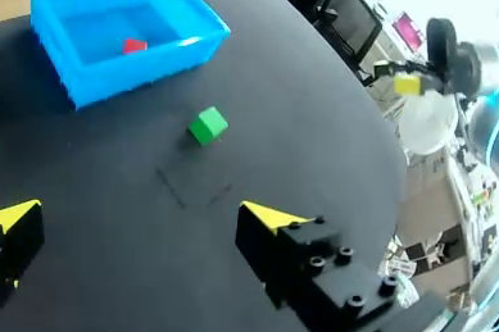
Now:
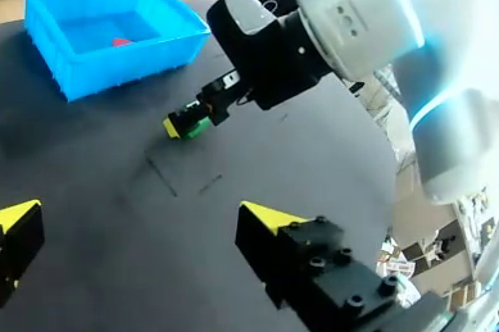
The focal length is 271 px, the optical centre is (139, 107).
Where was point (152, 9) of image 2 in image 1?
[166, 2]
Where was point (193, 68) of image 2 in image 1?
[208, 69]
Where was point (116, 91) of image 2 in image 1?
[126, 96]
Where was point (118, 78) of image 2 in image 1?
[129, 83]
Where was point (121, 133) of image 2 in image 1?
[131, 144]
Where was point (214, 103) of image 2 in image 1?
moved
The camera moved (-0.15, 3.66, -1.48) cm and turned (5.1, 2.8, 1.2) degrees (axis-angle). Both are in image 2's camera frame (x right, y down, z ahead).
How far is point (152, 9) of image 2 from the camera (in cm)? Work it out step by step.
Match in image 1: (166, 2)
Lens distortion: too large to triangulate
Estimated depth ≈ 45.0 cm
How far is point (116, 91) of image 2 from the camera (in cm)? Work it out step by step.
Match in image 1: (126, 96)
Lens distortion: small
Without the rotation = (126, 96) rotated by (-5.1, -2.8, -1.2) degrees = (113, 121)
Disparity in y = 121 - 91 = 30 px
Pixels from centre = 121 - 107 = 14 px
Depth = (focal length × move down - pixels from centre × move ahead) / disparity = (271 × 3.66 - 14 × (-1.48)) / 30 = (991.86 - (-20.72)) / 30 = 1012.58 / 30 = 33.8 cm
